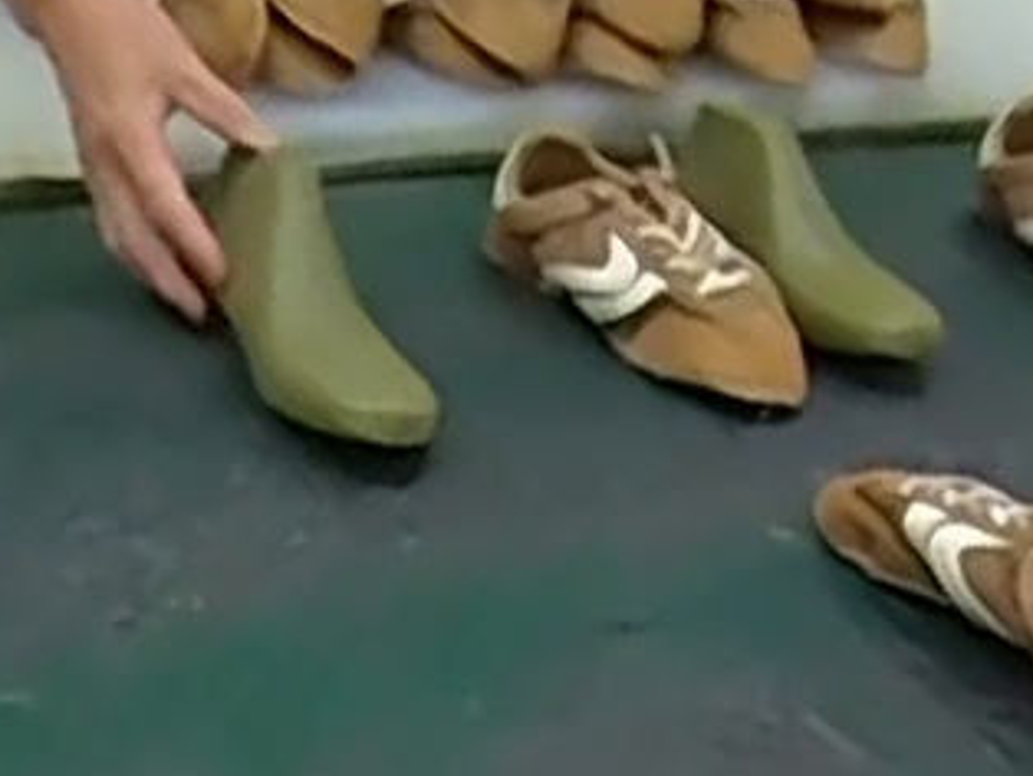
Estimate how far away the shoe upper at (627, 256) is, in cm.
109.8
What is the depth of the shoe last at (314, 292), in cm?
99.7
